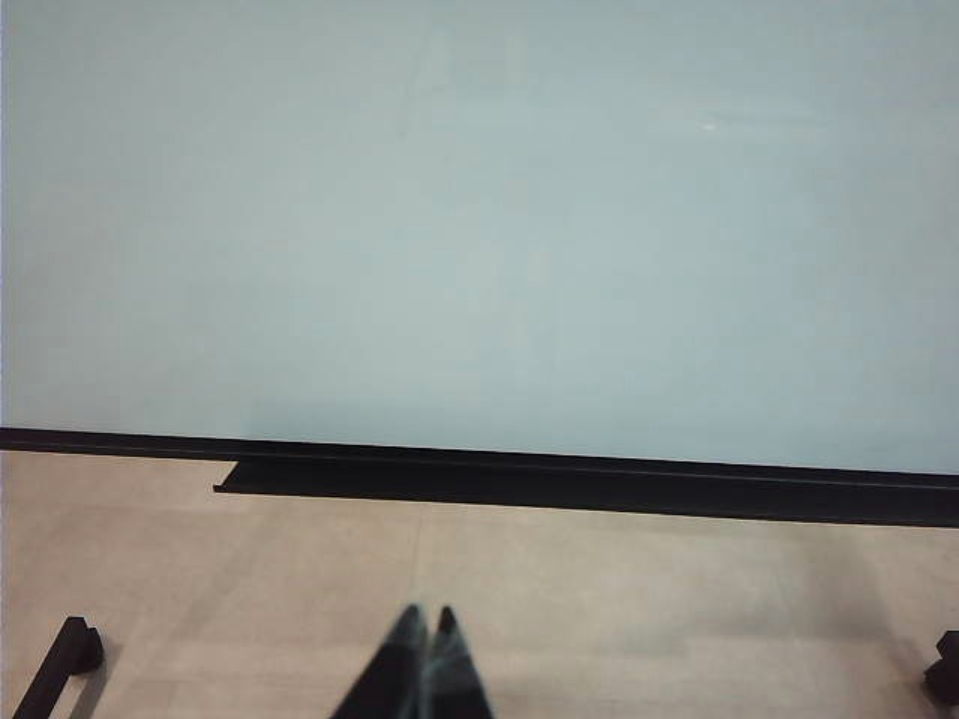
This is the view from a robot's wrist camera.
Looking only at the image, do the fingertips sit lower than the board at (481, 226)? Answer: yes
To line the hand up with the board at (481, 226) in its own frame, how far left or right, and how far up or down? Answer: 2 millimetres left, 73 millimetres down
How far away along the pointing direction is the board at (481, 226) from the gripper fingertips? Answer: 411 millimetres
